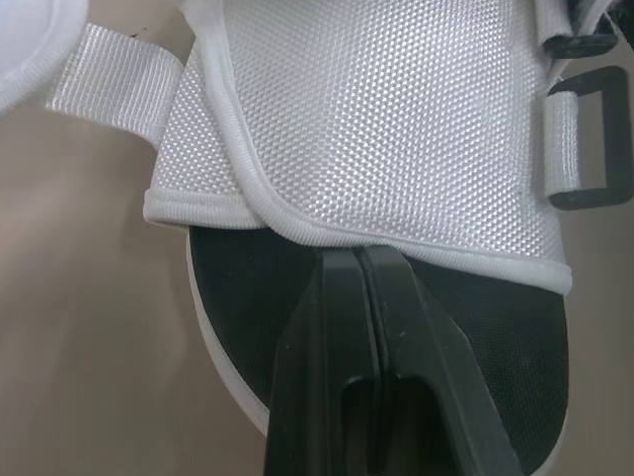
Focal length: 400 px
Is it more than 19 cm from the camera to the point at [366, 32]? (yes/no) No.
